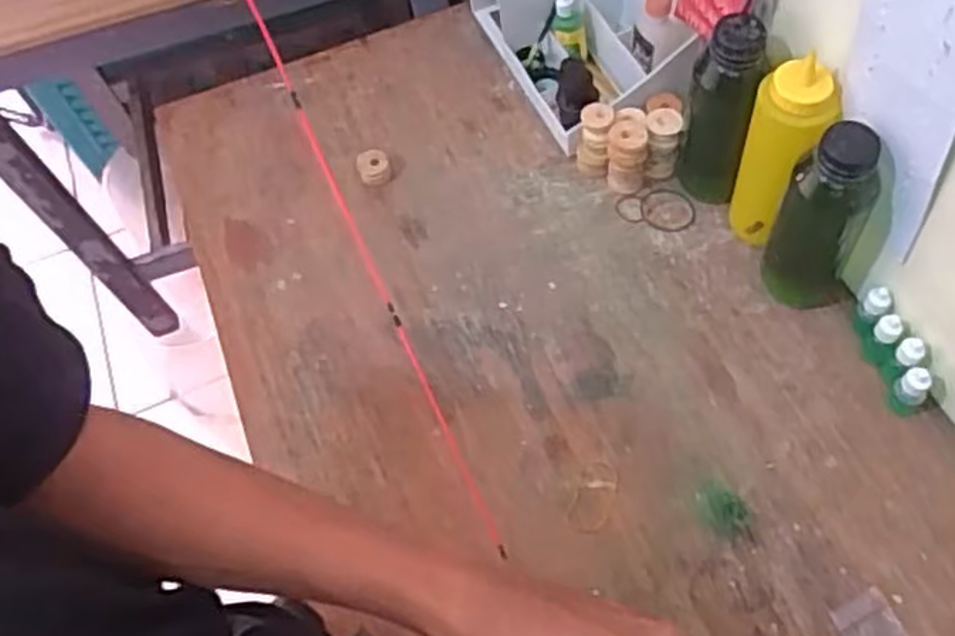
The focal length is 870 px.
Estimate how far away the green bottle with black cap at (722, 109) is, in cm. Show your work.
Edges: (747, 11), (694, 200)
Actual size: about 16.6 cm
Size in the image = sqrt((747 - 694)^2 + (200 - 11)^2) = 196 px
Distance from the camera = focal length * actual size / size in the image = 870 * 16.6 / 196 = 73.7 cm
